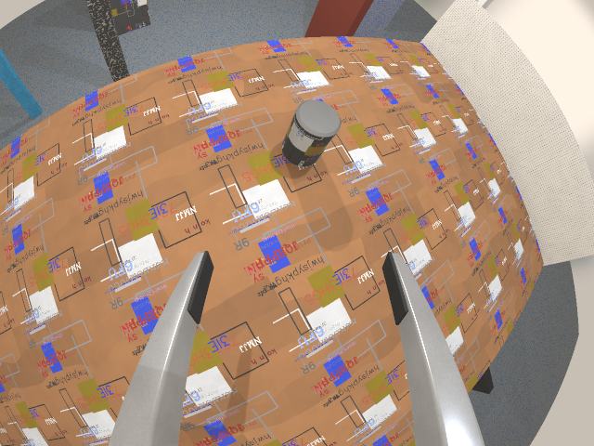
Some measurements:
Input: If I'm looking through this camera, how far away is point <248, 303>? [m]
Output: 0.37 m
Input: If I'm looking through this camera, how far away is point <287, 78>? [m]
Output: 0.51 m
Input: If I'm looking through this camera, how far away is point <361, 308>? [m]
Output: 0.42 m
Input: If I'm looking through this camera, how far away is point <253, 126>? [m]
Output: 0.45 m
Input: If I'm looking through this camera, how far away is the can near <310, 132>? [m]
Output: 0.35 m
Input: If I'm looking through this camera, how far away is point <130, 41>? [m]
Output: 1.35 m
Input: What's the 3D distance point <361, 308> to the can near <310, 132>? [m]
Output: 0.31 m
Input: distance camera point <341, 350>
[m]
Output: 0.39 m
